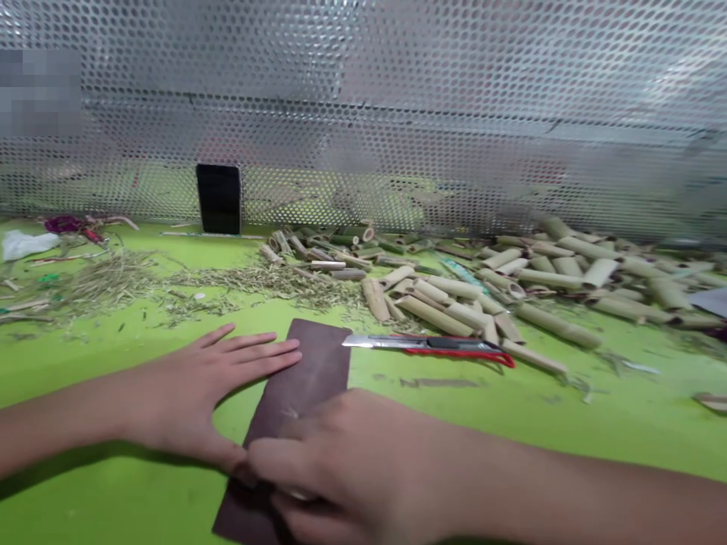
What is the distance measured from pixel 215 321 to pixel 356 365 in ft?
0.586

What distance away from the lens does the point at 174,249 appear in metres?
0.349

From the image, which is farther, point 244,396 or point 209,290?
point 209,290

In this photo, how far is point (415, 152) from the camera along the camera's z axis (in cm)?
50.5

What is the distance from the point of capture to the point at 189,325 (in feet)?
0.799

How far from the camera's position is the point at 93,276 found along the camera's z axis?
9.41 inches

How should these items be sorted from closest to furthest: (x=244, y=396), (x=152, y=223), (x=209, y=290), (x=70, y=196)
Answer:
(x=244, y=396)
(x=209, y=290)
(x=152, y=223)
(x=70, y=196)

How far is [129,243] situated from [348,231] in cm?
41.5

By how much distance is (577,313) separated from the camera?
1.567 feet

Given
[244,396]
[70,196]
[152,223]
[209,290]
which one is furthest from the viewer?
[70,196]

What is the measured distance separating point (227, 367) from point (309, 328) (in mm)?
120

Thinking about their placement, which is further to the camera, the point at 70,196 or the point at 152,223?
the point at 70,196

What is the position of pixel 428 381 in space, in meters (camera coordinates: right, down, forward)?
(0.062, 0.152, 0.291)

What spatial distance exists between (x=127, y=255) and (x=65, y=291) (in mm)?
110

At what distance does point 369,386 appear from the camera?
0.862 feet

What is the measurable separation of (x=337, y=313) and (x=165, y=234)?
1.243ft

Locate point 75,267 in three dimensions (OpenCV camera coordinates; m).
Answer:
(-0.413, -0.009, 0.241)

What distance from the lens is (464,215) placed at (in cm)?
64.2

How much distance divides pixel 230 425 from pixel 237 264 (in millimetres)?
282

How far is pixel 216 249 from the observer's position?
38.1 centimetres

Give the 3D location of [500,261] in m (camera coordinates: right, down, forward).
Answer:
(0.226, -0.026, 0.526)

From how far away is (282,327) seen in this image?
28.7 cm

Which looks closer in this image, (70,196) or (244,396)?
(244,396)
